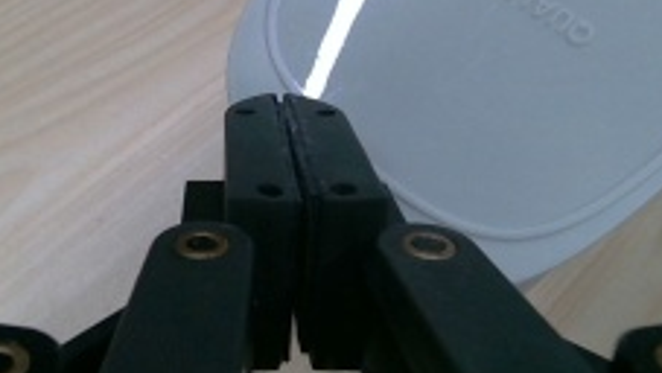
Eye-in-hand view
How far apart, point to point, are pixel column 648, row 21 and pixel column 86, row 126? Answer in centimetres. The distance is about 19.3 centimetres.
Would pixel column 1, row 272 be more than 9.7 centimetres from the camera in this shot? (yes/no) yes
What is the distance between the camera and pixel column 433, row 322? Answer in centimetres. About 6.4 centimetres.
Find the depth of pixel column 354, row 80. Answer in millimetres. 112 millimetres or so.
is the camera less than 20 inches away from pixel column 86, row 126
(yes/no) yes
